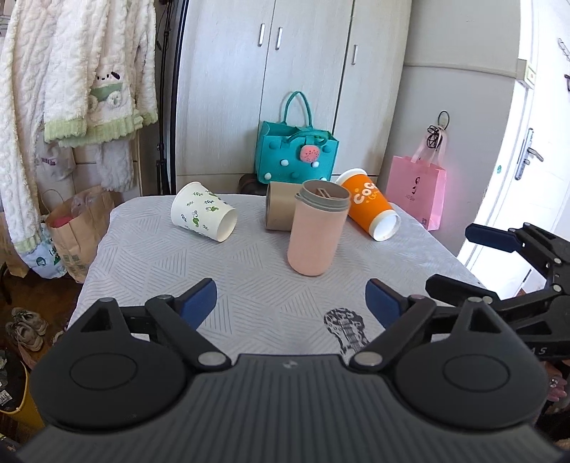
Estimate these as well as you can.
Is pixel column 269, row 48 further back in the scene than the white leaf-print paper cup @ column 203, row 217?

yes

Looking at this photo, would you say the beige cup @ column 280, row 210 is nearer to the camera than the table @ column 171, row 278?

no

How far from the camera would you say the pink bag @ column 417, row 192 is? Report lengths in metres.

1.025 metres

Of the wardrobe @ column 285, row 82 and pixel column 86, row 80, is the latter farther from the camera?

no

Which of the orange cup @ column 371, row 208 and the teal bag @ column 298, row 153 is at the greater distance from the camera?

the teal bag

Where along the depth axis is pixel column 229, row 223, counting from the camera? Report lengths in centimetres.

37.7 centimetres

